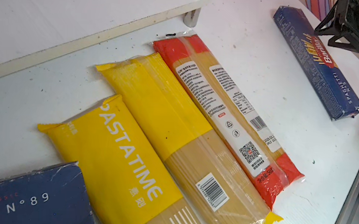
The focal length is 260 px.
<question>Nearer to camera: the spot at pixel (189, 10), or the spot at pixel (295, 47)?</question>
<answer>The spot at pixel (189, 10)</answer>
<question>From where this photo was taken, how far away is the spot at pixel (108, 162) (cm)?</question>
<answer>30.8cm</answer>
<question>Compute the depth of the spot at pixel (84, 31) in camera coordinates. Give it in cm.</question>
<answer>34.4cm</answer>
<question>How far does the camera sit from the spot at pixel (232, 141) (cm)?</question>
<answer>35.0cm</answer>
<question>What is the true 3D distance from the spot at pixel (295, 47) to the spot at pixel (110, 161) (cm)?</question>
<answer>41.9cm</answer>
<question>Report the point-to-point distance between the spot at pixel (84, 31) and the spot at pixel (45, 14). Give it in cm.</question>
<answer>4.2cm</answer>
